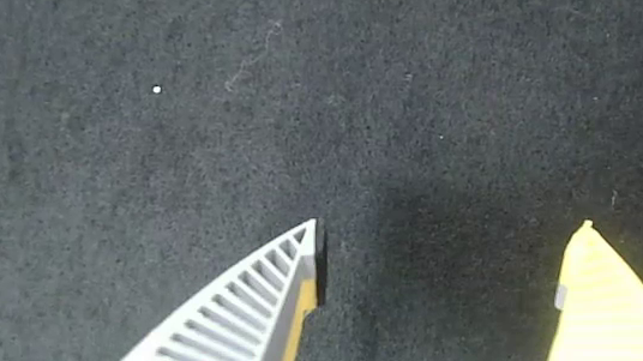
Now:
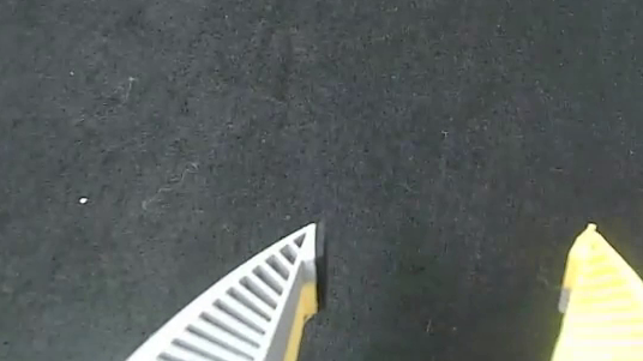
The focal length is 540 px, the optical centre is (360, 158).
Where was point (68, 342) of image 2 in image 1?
[163, 245]
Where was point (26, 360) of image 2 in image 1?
[125, 269]
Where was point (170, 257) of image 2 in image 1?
[248, 135]
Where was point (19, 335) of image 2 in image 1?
[110, 244]
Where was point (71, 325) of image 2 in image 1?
[160, 227]
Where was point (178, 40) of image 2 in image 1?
out of view
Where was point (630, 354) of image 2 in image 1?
on the gripper
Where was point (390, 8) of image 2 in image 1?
out of view
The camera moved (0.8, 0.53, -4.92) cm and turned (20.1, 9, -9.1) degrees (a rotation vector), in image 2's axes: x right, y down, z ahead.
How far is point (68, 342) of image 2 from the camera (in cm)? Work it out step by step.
Match in image 1: (163, 245)
Lens distortion: small
Corrected for the turn = (163, 245) rotated by (-20.1, -9, 9.1) degrees = (-4, 428)
Disparity in y = 428 - 342 = 86 px
Pixels from centre = 428 - 158 = 270 px
Depth = (focal length · move down - pixels from centre · move ahead) / disparity = (540 · 0.53 - 270 · (-4.92)) / 86 = (286.2 - (-1328.4)) / 86 = 1614.6 / 86 = 18.8 cm
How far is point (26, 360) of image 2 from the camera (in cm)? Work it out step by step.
Match in image 1: (125, 269)
Lens distortion: small
Corrected for the turn = (125, 269) rotated by (-20.1, -9, 9.1) degrees = (-66, 455)
Disparity in y = 455 - 360 = 95 px
Pixels from centre = 455 - 158 = 297 px
Depth = (focal length · move down - pixels from centre · move ahead) / disparity = (540 · 0.53 - 297 · (-4.92)) / 95 = (286.2 - (-1461.24)) / 95 = 1747.44 / 95 = 18.4 cm
